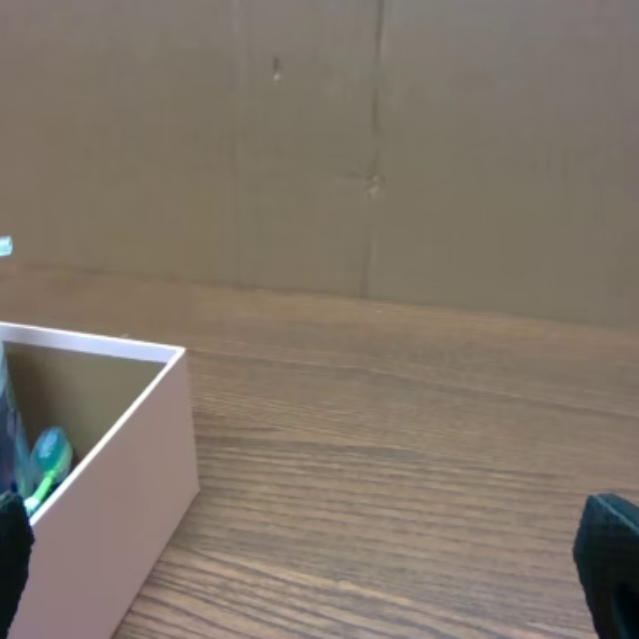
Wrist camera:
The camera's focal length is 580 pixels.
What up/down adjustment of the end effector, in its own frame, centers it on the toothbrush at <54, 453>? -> down 15.3 cm
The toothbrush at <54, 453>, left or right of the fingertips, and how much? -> left 15.0 cm
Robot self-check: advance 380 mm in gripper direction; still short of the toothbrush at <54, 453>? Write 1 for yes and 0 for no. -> 0
